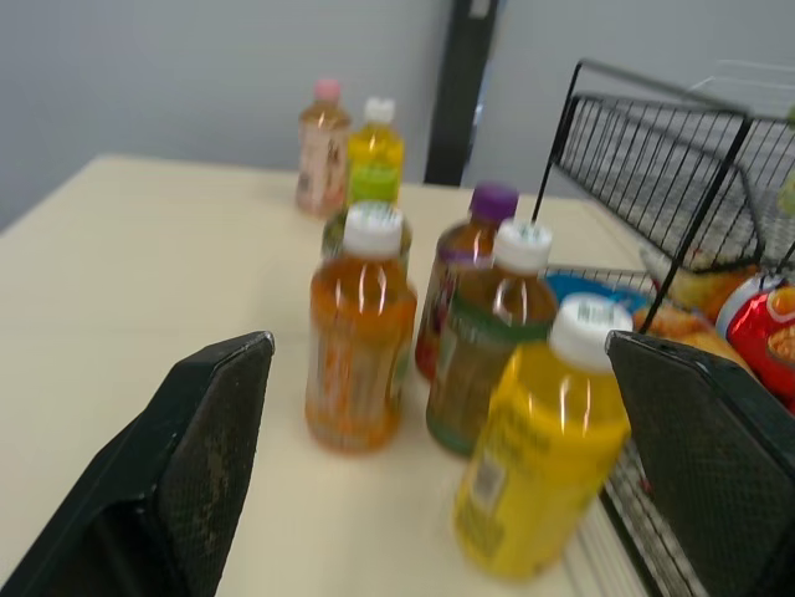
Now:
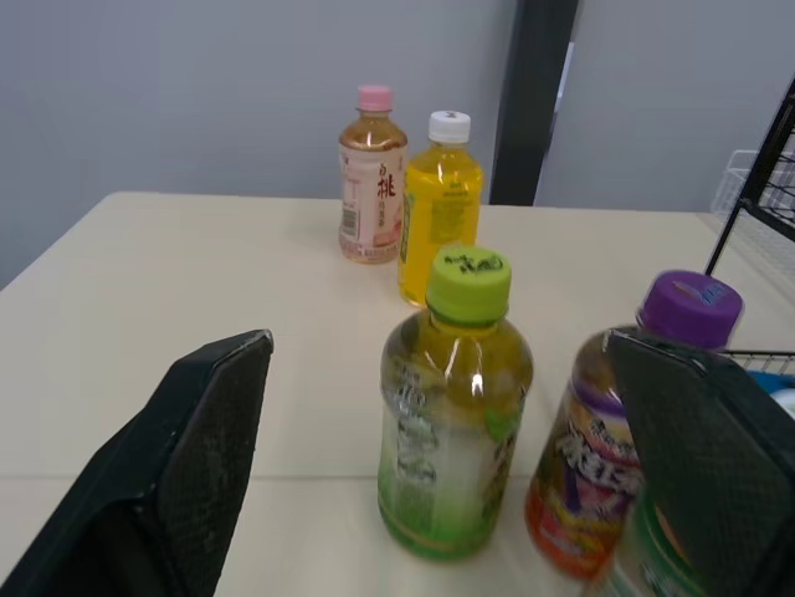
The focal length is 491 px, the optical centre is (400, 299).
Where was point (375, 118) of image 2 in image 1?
[327, 103]
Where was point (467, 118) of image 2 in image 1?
[393, 103]
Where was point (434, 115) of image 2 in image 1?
[369, 99]
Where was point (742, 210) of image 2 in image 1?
[554, 165]
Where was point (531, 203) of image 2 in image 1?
[458, 184]
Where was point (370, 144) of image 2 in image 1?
[323, 123]
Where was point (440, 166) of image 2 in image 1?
[372, 140]
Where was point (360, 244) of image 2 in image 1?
[312, 201]
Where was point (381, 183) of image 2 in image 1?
[330, 153]
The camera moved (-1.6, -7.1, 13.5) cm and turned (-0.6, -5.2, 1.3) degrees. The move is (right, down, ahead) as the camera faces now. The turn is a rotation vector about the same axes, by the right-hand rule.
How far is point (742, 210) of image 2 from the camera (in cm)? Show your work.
Same point in image 1: (554, 165)
Lens distortion: small
Without the rotation = (554, 165) rotated by (0.6, 5.2, -1.3) degrees = (602, 151)
Shift in x = 602 - 742 = -140 px
Pixels from centre = 602 - 400 = 202 px
Depth = (focal length * move right - pixels from centre * move ahead) / shift = (491 * (-1.6) - 202 * 13.5) / (-140) = (-785.6 - 2727) / (-140) = -3512.6 / (-140) = 25.1 cm
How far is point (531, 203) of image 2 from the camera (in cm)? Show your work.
Same point in image 1: (458, 184)
Lens distortion: small
Without the rotation = (458, 184) rotated by (0.6, 5.2, -1.3) degrees = (501, 175)
Shift in x = 501 - 531 = -30 px
Pixels from centre = 501 - 400 = 101 px
Depth = (focal length * move right - pixels from centre * move ahead) / shift = (491 * (-1.6) - 101 * 13.5) / (-30) = (-785.6 - 1363.5) / (-30) = -2149.1 / (-30) = 71.6 cm
